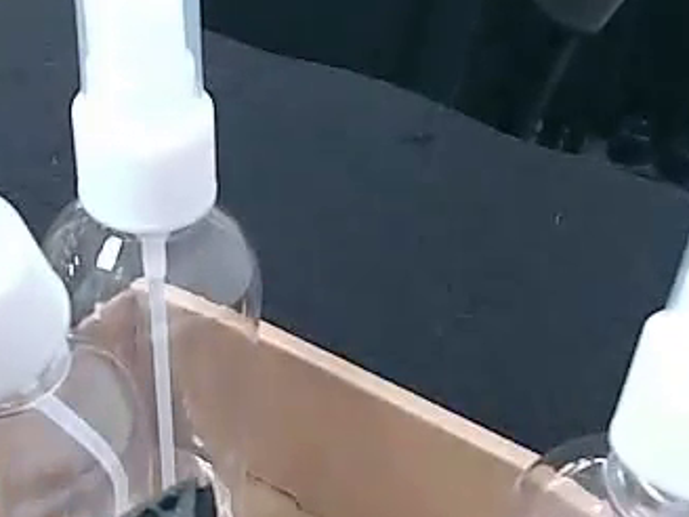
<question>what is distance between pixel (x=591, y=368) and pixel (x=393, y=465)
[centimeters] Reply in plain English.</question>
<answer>The vector from pixel (x=591, y=368) to pixel (x=393, y=465) has a length of 9.3 centimetres.</answer>
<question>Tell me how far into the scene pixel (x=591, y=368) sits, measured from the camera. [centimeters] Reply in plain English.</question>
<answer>Seen from the camera, pixel (x=591, y=368) lies at a depth of 27.4 centimetres.</answer>
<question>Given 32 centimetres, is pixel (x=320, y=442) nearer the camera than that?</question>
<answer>Yes.</answer>
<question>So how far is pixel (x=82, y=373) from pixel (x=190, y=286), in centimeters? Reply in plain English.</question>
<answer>Going straight from pixel (x=82, y=373) to pixel (x=190, y=286) covers 3.4 centimetres.</answer>
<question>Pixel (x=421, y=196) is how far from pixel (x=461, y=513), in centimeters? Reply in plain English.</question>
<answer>The real-world distance between pixel (x=461, y=513) and pixel (x=421, y=196) is approximately 13.9 centimetres.</answer>
